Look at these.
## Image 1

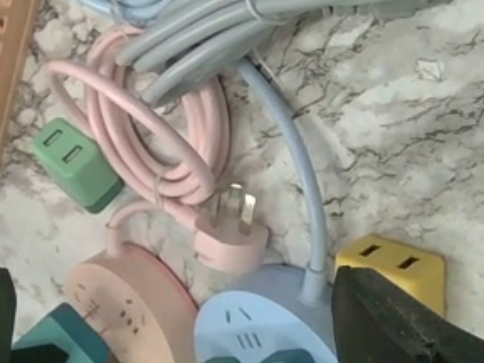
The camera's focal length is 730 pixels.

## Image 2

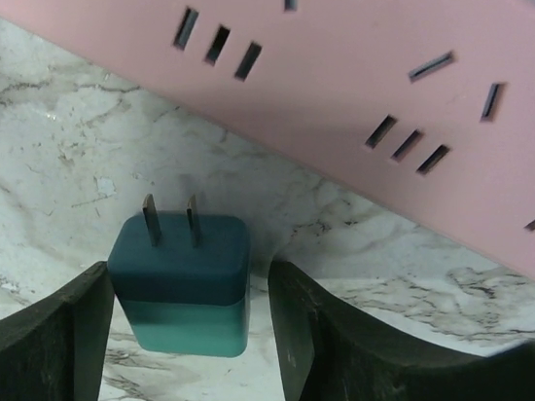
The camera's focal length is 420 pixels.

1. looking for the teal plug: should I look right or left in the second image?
left
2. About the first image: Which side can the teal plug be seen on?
left
